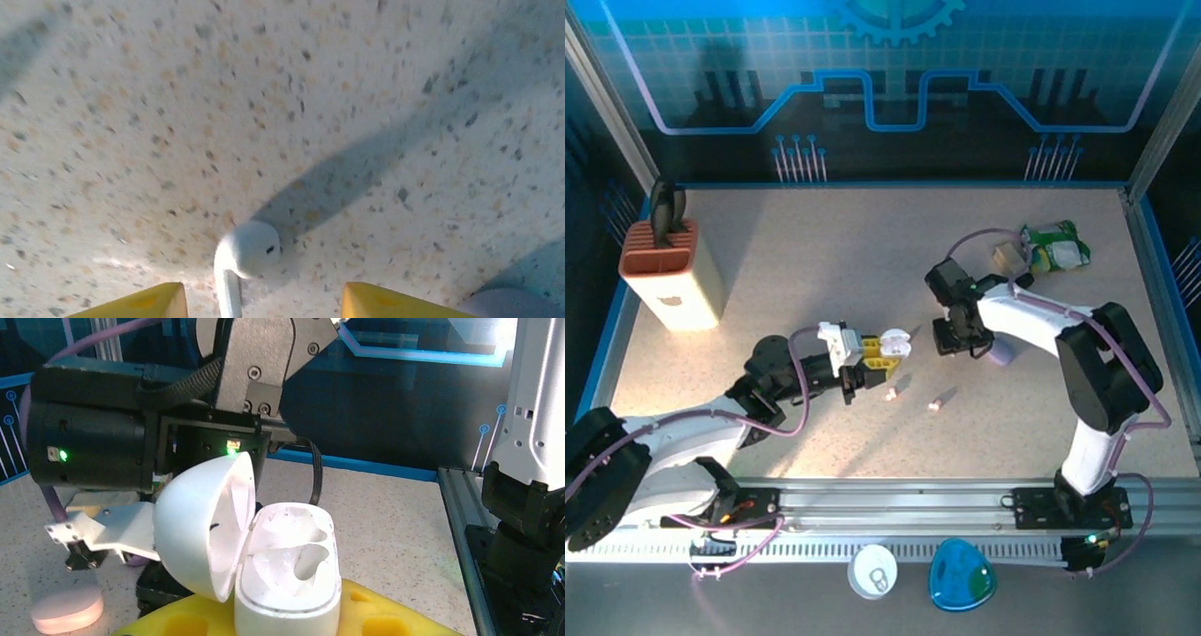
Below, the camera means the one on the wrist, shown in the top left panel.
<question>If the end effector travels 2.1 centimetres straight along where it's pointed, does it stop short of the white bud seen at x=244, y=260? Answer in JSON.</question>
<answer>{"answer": false}</answer>
